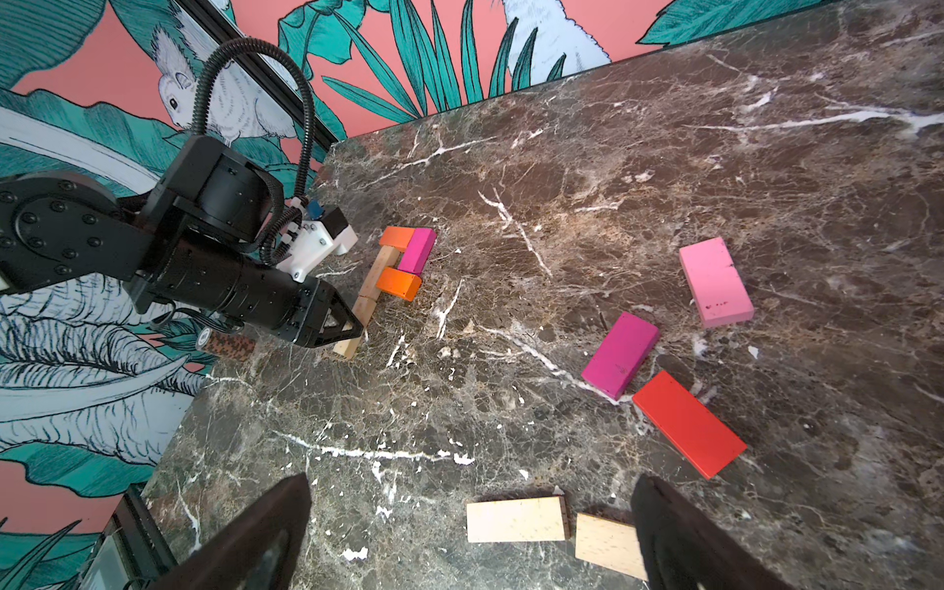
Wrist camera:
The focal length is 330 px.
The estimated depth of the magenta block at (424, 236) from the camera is 0.43 m.
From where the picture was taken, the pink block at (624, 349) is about 0.25 m away.
